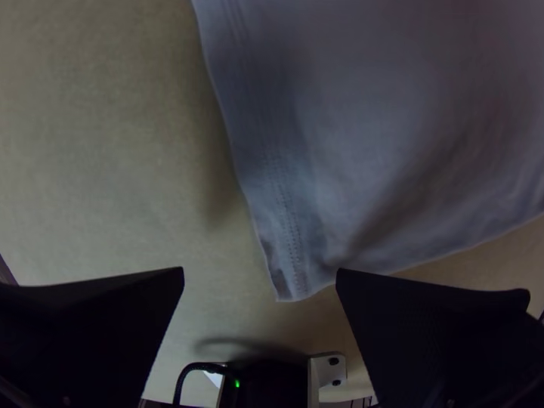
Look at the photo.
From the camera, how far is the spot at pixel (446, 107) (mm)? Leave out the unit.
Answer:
97
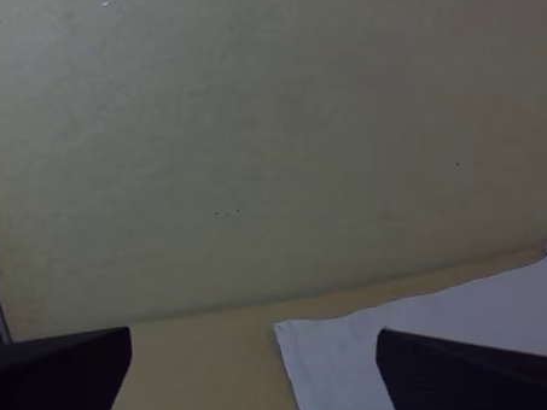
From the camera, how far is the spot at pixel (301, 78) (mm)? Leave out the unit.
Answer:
555
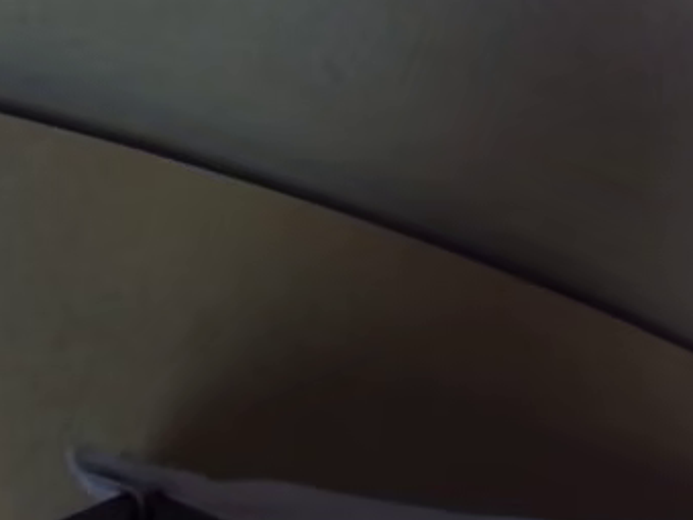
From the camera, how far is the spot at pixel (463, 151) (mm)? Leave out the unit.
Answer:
286
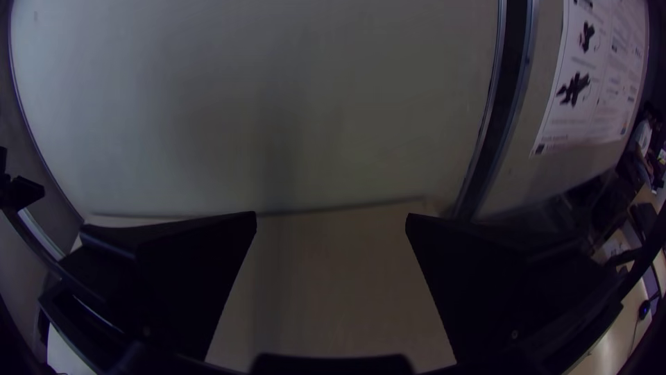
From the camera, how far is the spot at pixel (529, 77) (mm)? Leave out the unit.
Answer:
366
